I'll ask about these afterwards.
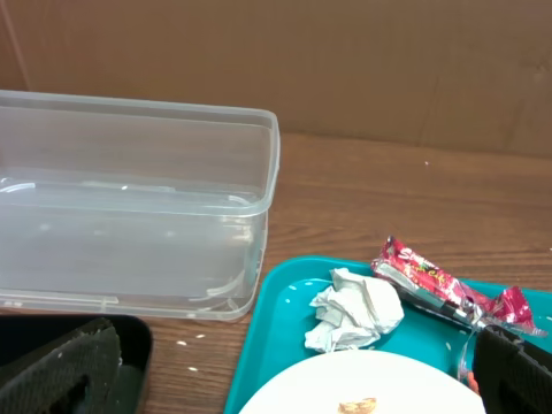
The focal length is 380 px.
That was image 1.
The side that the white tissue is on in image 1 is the right.
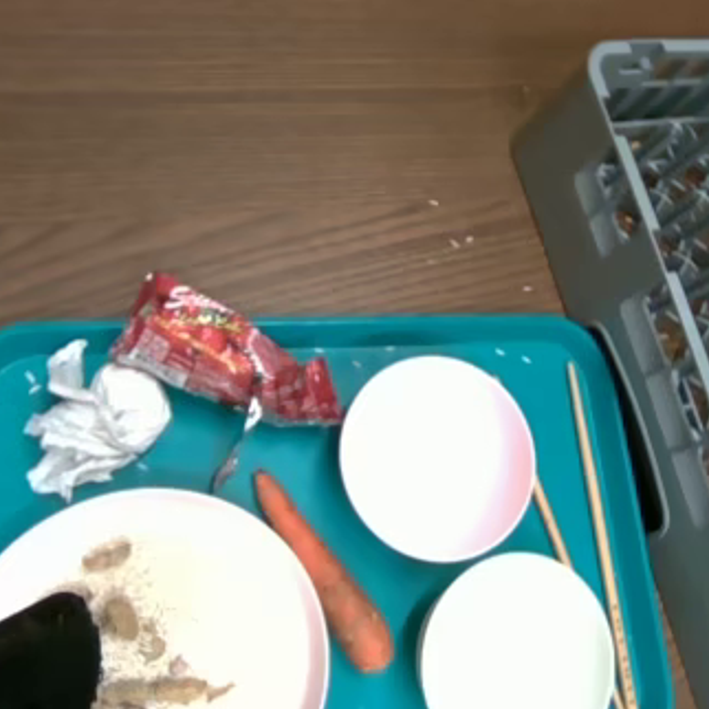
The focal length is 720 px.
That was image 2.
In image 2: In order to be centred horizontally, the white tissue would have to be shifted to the right.
